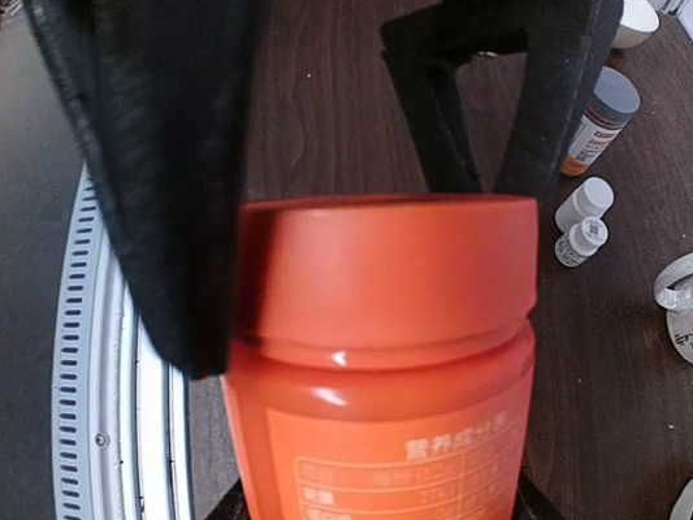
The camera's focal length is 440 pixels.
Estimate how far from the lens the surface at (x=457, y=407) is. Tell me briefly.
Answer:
About 0.050 m from the camera.
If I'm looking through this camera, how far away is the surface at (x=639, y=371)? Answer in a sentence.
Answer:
That's 0.322 m.
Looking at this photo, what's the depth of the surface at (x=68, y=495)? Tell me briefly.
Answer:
0.281 m, roughly.
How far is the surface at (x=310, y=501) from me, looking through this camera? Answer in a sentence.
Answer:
Its depth is about 0.052 m.
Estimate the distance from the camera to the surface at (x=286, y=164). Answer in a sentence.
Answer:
I'd estimate 0.388 m.
